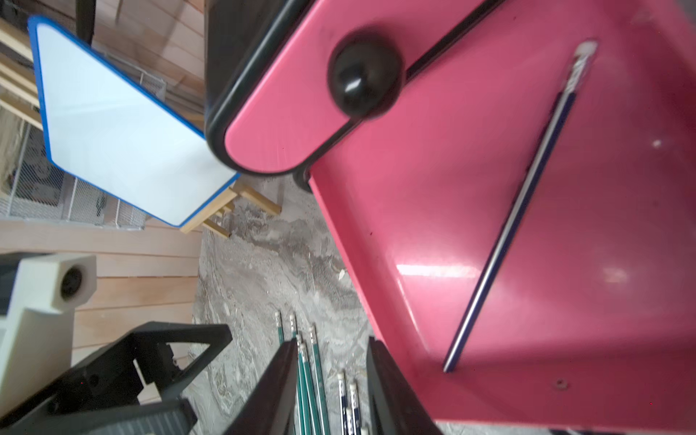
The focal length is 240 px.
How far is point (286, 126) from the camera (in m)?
0.135
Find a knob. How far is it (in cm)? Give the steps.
Location: (365, 64)
Endpoints: (327, 75), (404, 75)
Apparent size = 404 − 327 = 77 px
Real size ≈ 2.9 cm
Depth = focal length × real size / apparent size = 240 × 2.9 / 77 = 9.0 cm
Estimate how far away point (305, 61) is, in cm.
10.5
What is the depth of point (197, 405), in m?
0.520
